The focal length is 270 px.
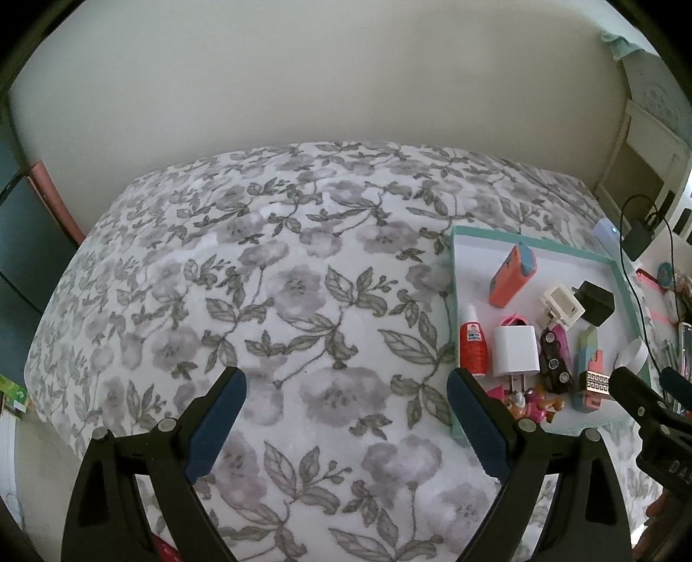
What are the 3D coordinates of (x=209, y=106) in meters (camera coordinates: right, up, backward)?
(-0.331, 0.463, -0.460)

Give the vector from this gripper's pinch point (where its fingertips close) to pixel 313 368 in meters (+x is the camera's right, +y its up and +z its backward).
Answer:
(-0.029, -0.033, -0.113)

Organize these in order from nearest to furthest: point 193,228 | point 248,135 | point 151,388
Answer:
point 151,388
point 193,228
point 248,135

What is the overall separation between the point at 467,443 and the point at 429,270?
0.19m

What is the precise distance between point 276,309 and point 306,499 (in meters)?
0.20

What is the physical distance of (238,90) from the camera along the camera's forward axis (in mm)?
430

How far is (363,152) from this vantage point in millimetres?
453

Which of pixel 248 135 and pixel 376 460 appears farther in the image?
pixel 248 135

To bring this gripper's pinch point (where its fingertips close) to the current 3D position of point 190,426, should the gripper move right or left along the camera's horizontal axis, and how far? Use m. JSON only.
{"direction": "left", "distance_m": 0.049}

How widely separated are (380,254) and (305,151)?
317mm

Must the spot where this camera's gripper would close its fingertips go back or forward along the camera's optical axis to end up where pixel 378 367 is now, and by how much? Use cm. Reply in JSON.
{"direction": "forward", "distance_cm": 11.0}

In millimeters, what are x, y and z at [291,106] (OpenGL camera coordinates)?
(-117, 418, -463)

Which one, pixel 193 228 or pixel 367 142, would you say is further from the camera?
pixel 367 142

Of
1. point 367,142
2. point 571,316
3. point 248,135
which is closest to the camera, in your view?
point 571,316

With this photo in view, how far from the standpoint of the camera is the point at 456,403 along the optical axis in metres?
0.10

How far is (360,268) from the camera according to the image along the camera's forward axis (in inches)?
11.95

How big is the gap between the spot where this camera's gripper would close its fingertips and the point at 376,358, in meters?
0.12

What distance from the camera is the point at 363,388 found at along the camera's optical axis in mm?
230

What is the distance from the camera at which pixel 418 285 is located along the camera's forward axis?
28.5 cm

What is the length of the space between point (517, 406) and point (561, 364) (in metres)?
0.07

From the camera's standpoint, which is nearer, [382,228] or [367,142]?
[382,228]

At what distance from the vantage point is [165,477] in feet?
0.15

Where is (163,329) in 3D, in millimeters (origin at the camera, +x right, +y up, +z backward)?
(-231, -41, -279)

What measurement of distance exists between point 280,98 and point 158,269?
0.43 m

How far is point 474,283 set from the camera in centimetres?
27.6

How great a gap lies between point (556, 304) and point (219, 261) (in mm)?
419

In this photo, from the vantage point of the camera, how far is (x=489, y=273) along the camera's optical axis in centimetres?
28.1
